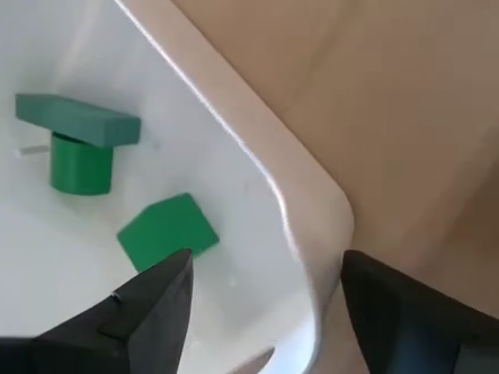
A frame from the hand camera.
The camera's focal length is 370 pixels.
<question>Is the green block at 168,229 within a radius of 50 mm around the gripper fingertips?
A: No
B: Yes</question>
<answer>A: No</answer>
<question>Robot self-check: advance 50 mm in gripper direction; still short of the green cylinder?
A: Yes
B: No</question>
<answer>A: Yes</answer>
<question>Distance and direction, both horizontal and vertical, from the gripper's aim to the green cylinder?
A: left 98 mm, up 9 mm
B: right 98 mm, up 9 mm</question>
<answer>A: left 98 mm, up 9 mm</answer>
